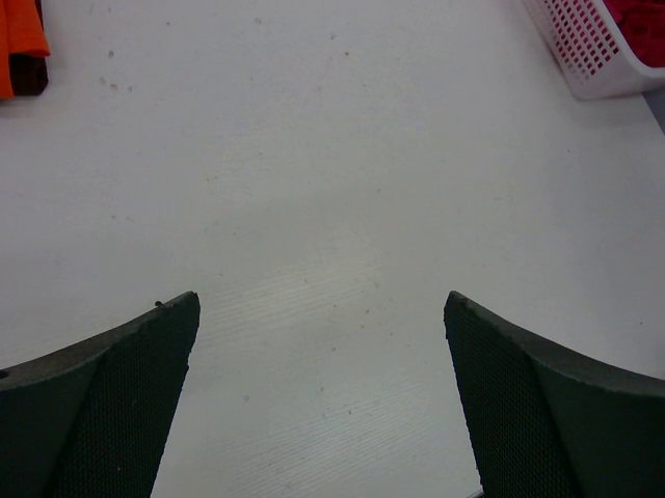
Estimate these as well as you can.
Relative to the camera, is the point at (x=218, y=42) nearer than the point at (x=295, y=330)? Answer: No.
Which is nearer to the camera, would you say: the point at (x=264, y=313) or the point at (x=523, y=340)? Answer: point at (x=523, y=340)
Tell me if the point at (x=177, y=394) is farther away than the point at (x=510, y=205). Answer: No.
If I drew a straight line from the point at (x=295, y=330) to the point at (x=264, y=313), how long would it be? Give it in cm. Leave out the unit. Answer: 3.1
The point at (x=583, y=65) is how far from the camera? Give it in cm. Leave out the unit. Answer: 56.7
